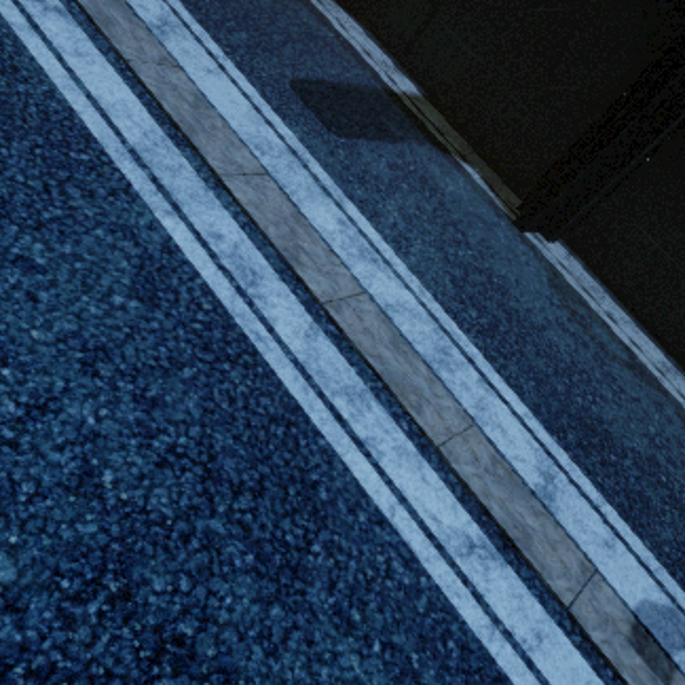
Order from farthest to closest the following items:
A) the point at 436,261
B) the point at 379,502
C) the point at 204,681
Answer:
the point at 436,261 → the point at 379,502 → the point at 204,681

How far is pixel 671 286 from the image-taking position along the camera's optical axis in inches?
331

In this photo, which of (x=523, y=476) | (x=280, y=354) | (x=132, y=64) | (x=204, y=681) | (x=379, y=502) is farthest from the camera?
(x=132, y=64)

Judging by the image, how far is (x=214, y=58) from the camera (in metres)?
6.46

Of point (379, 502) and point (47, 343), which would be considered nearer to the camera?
point (47, 343)

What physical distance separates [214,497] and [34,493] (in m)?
0.86

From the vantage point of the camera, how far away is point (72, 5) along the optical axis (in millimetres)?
5591

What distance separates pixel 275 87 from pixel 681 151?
4.40 metres

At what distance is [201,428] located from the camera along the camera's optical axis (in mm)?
3365

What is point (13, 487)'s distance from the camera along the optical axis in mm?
2520

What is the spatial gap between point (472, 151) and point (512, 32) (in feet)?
4.23

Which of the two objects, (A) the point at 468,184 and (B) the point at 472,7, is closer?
(A) the point at 468,184

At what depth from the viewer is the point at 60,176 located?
404 cm

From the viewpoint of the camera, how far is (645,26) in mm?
8234

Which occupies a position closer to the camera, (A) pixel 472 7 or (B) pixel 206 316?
(B) pixel 206 316

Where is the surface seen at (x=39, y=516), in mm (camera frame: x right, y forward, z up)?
(-1220, 2501, -695)

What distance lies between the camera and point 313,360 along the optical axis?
170 inches

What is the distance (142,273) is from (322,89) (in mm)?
4303

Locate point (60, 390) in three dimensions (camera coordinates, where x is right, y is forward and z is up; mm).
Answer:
(-1313, 2989, -219)

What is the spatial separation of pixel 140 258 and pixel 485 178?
5.71 metres

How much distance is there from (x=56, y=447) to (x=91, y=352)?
64cm

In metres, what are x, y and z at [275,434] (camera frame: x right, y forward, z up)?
(-0.38, 3.66, -0.51)

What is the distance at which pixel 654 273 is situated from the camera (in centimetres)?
848
